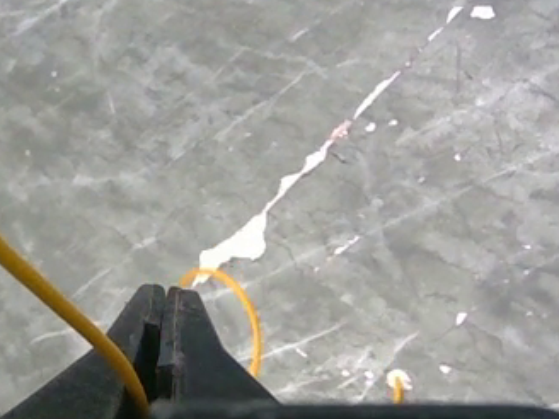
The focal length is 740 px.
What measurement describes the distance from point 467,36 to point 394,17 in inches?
1.25

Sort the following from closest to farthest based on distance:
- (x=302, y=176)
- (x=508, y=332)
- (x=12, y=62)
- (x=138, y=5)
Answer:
(x=508, y=332), (x=302, y=176), (x=138, y=5), (x=12, y=62)

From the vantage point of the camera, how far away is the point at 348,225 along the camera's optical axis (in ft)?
0.915

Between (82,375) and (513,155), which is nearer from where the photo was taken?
(82,375)

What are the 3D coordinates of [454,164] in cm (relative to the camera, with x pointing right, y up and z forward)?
(6.1, 1.6, 27.2)

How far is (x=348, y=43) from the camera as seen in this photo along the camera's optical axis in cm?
30.9

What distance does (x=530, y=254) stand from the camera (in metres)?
0.251

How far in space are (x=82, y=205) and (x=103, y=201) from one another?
1.1cm

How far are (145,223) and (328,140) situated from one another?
0.281 feet

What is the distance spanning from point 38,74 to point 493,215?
0.242 metres

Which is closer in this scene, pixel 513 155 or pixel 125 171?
pixel 513 155

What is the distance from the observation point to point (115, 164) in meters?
0.334

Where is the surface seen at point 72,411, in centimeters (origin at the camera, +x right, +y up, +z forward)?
(-2.4, -2.3, 8.3)

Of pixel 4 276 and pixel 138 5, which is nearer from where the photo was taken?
pixel 4 276

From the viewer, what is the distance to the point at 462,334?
250mm

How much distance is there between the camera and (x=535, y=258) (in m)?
0.250

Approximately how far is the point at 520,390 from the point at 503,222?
2.20 inches

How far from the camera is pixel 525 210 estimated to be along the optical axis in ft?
0.844

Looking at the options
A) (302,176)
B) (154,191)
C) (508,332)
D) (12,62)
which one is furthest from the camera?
(12,62)

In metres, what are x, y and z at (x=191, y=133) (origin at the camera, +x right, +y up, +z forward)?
(-0.039, 0.033, 0.323)

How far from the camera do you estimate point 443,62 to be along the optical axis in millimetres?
289

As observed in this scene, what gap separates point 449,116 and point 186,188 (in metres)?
0.110

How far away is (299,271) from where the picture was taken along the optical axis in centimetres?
28.0
